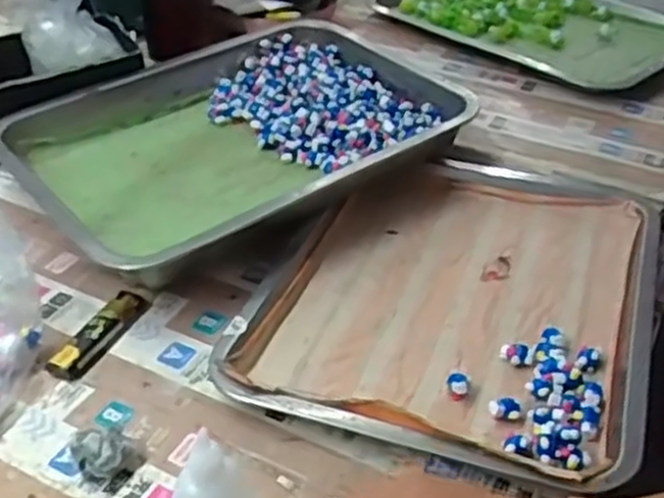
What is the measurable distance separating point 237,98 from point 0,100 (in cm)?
19.6

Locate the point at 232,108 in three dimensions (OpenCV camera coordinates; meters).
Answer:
(-0.089, -0.125, 0.728)

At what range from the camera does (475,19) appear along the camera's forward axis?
2.761 feet

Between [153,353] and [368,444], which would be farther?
[153,353]

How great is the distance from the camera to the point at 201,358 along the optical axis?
53.3 centimetres

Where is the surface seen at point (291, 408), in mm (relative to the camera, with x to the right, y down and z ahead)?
(-23, 92, 475)

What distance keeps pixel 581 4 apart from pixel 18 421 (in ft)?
2.310

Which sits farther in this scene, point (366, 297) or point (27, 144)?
point (27, 144)

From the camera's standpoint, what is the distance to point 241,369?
1.677ft

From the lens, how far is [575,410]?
47.6 centimetres

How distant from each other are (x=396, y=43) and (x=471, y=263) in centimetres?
31.5

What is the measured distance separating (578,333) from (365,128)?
0.245 m

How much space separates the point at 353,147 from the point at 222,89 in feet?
0.523

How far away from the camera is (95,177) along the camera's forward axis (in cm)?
67.6

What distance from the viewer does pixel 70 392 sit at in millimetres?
512

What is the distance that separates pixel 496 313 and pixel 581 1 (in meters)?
0.479

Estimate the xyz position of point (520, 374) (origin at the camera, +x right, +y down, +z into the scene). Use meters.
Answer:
(0.120, 0.079, 0.510)

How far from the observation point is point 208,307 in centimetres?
57.8

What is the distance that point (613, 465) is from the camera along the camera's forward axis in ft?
1.417

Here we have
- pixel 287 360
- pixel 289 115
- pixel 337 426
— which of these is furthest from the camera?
pixel 289 115

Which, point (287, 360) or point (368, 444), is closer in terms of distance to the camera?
point (368, 444)

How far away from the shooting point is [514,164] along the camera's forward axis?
66.9cm

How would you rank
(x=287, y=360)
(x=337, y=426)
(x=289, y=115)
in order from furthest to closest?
(x=289, y=115)
(x=287, y=360)
(x=337, y=426)
